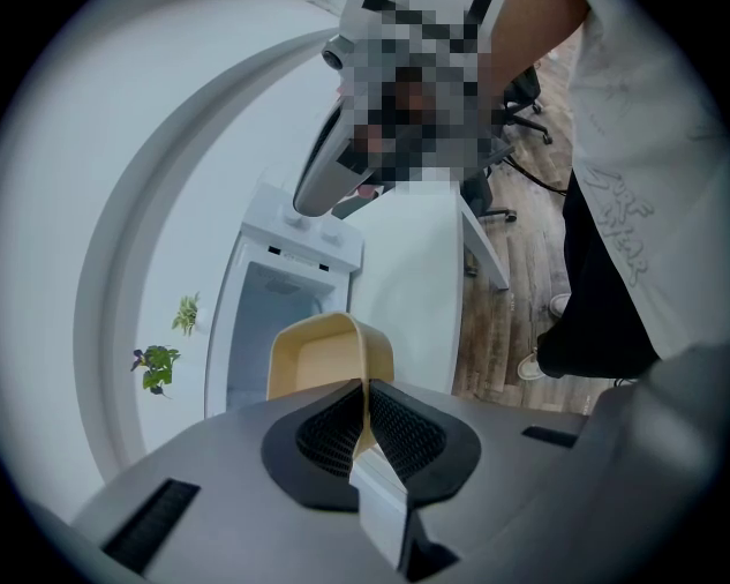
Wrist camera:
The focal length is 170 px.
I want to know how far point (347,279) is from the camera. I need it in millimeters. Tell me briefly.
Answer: 385 millimetres.
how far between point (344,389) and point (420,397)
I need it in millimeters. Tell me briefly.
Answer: Roughly 43 millimetres in a straight line.
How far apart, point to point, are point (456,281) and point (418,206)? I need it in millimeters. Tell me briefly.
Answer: Looks like 172 millimetres.
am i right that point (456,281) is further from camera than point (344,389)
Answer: Yes
